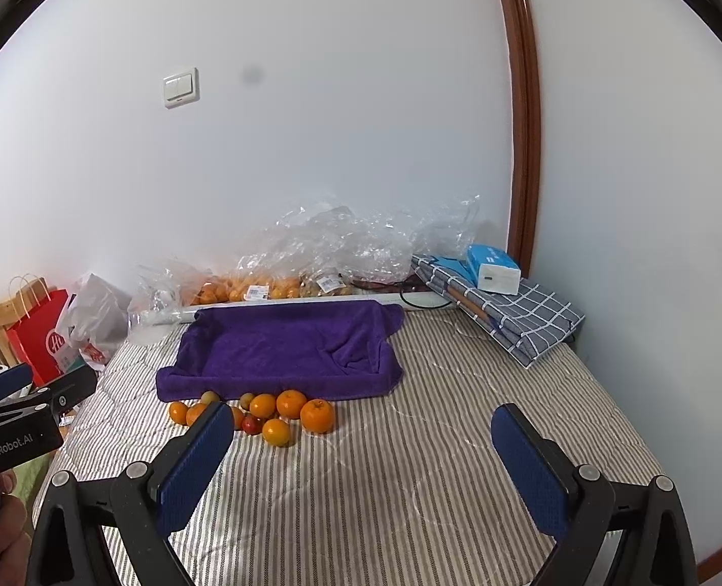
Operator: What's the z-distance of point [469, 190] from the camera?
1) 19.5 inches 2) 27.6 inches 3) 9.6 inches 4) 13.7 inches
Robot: 2)
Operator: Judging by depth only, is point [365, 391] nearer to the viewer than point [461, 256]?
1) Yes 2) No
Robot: 1)
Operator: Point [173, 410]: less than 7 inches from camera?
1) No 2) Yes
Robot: 1)
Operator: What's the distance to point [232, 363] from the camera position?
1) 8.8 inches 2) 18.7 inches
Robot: 2)
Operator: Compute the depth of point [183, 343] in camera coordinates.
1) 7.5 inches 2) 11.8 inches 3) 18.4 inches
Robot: 3)
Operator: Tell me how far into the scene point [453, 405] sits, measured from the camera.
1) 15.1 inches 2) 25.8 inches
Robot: 1)
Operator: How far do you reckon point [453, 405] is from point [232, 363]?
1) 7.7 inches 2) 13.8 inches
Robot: 2)
